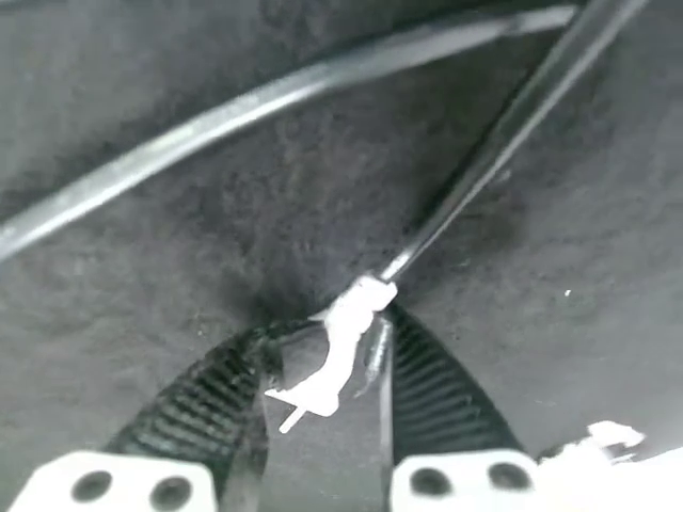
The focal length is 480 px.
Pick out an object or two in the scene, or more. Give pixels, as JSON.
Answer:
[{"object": "held plug", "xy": [347, 341]}]

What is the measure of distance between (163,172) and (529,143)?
7.0 centimetres

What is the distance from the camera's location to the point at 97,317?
0.114 metres

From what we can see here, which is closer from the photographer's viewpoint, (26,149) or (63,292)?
(26,149)

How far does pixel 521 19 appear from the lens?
8.0cm

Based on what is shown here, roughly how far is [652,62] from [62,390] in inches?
6.22

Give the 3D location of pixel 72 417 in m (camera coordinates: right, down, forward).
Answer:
(-0.083, 0.047, 0.142)

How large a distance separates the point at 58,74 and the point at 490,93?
0.073 m

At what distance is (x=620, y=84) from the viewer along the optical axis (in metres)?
0.090

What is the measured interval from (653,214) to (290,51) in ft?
0.319

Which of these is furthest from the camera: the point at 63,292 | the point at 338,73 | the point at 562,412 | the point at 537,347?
the point at 562,412

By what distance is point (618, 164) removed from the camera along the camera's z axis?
0.105 meters

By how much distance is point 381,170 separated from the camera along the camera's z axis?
98mm

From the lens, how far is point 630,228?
0.122m

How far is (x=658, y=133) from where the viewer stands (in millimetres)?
100

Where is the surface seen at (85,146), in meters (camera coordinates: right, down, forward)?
(-0.047, -0.019, 0.084)

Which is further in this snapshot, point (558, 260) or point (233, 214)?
point (558, 260)

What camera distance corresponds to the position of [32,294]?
10.5cm
